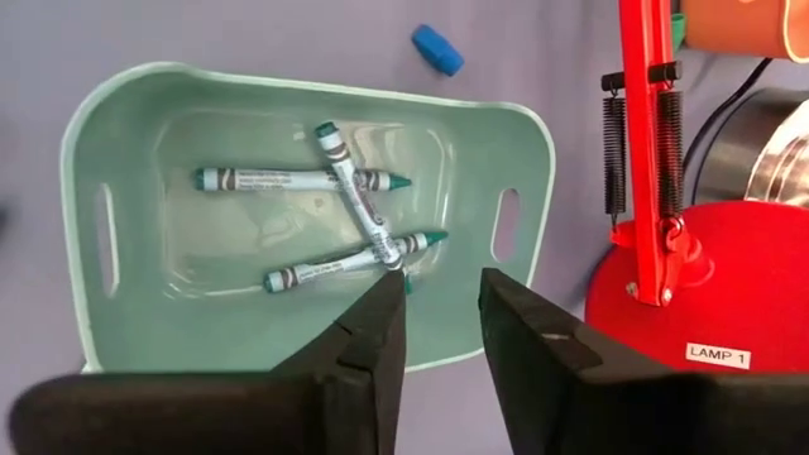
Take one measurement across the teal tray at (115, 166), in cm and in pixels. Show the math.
Actual span ≈ 15.5 cm
Edge pixels: (63, 217), (546, 217)
Span in the image = 546 - 63 = 483 px
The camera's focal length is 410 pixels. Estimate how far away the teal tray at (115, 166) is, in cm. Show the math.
Depth = focal length · actual span / span in the image = 410 · 15.5 / 483 = 13.2 cm
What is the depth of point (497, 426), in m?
0.296
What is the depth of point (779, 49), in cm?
20.6
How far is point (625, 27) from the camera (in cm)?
17.5
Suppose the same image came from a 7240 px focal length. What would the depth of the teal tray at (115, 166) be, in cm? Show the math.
Depth = focal length · actual span / span in the image = 7240 · 15.5 / 483 = 232.3 cm
